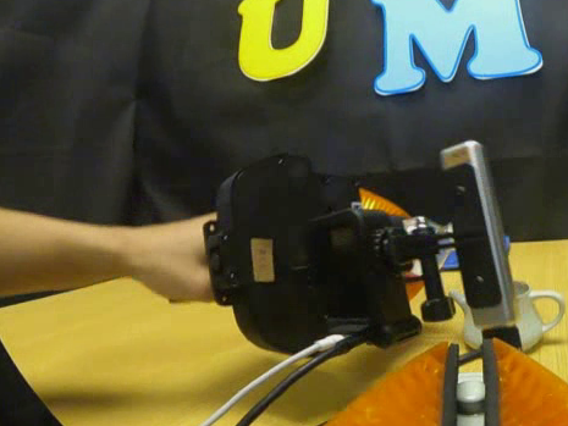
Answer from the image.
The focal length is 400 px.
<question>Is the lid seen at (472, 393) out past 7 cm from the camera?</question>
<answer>Yes</answer>
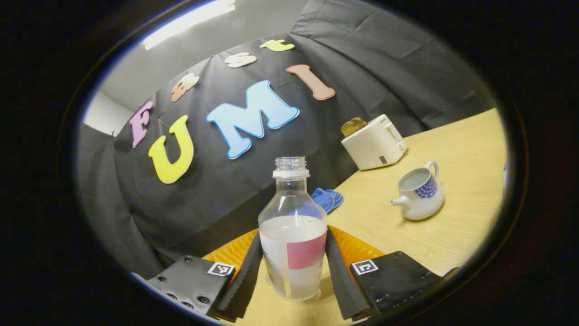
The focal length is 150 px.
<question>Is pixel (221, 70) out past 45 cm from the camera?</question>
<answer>Yes</answer>
